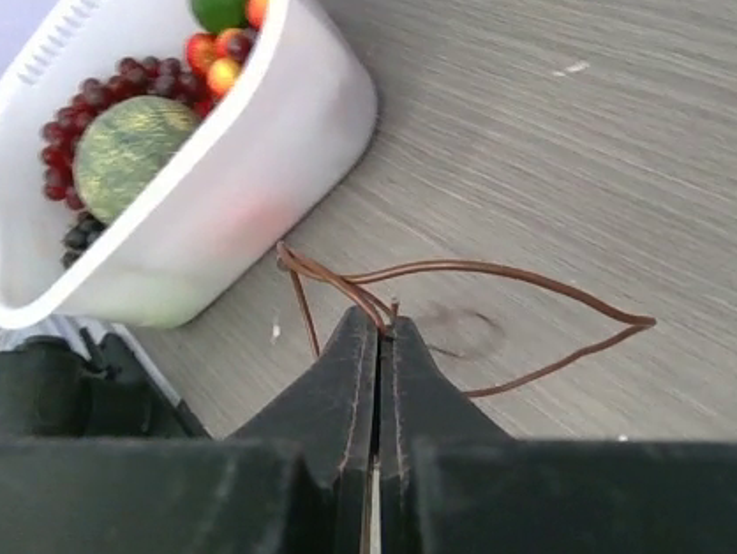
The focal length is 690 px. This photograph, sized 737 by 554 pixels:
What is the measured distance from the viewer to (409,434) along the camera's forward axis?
0.084 m

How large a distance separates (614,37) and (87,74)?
0.467m

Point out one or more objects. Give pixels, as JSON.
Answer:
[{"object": "cable", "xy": [529, 277]}]

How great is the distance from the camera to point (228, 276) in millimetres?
567

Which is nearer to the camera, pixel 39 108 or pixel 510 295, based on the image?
pixel 510 295

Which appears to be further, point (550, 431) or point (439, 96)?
point (439, 96)

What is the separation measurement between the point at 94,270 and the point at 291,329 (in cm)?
15.0

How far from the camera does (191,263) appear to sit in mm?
523

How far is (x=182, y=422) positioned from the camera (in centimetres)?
57.8

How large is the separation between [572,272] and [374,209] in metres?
0.166

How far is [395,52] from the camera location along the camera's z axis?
0.552m

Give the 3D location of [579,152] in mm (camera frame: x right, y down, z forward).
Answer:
(134, -79, 431)

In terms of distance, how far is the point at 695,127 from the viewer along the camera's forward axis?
0.390 m

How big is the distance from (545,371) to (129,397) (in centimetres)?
34.6

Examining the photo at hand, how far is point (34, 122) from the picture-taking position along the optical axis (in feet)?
2.098

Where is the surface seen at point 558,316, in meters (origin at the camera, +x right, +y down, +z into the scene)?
(0.114, 0.024, 0.412)

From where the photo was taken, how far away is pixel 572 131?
0.438 m

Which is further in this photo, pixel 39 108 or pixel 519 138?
pixel 39 108
